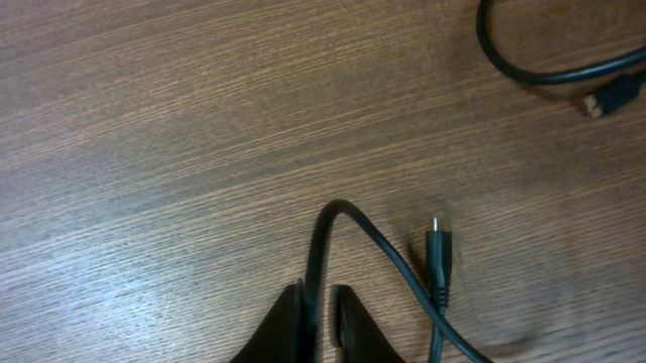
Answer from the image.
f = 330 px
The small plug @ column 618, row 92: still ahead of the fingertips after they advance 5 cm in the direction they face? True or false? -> True
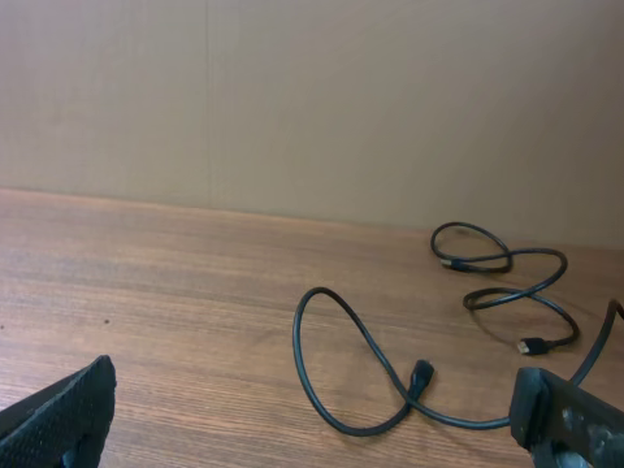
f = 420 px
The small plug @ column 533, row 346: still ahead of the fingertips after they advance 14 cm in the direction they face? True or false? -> True
